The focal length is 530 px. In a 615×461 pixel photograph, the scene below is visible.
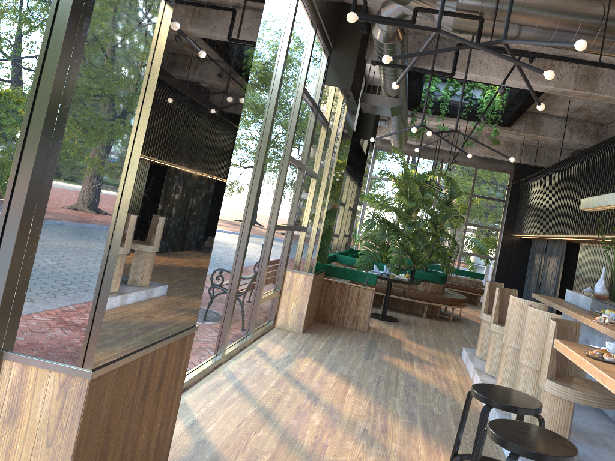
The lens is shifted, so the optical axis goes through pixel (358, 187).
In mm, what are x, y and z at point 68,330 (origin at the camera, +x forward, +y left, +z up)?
(2073, 1127, -555)

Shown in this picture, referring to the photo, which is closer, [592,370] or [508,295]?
[592,370]

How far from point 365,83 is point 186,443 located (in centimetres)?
849

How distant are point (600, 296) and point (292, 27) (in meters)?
4.60

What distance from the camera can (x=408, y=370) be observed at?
6105 millimetres

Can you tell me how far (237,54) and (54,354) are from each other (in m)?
1.70

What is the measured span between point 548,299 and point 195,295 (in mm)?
5210

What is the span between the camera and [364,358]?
626 cm

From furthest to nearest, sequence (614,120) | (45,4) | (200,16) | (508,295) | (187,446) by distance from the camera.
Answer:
(614,120) > (508,295) > (187,446) > (200,16) > (45,4)

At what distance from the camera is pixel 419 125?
20.5ft

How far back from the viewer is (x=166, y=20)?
215 centimetres

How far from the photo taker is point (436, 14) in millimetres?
5063

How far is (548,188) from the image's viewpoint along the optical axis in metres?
11.8

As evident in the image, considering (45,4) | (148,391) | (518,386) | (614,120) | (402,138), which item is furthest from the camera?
(402,138)

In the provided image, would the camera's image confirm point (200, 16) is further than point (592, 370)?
No

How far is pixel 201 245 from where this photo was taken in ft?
9.59

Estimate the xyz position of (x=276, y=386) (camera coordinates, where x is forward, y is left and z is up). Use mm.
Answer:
(4671, 714, -1739)

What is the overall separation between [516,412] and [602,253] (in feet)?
23.3

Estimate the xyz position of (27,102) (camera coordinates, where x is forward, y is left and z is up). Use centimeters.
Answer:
(206, 128, 33)

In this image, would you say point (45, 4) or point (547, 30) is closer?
point (45, 4)

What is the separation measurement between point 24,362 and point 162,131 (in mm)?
1043

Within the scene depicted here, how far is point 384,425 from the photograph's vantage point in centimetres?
424

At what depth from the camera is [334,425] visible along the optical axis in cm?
403
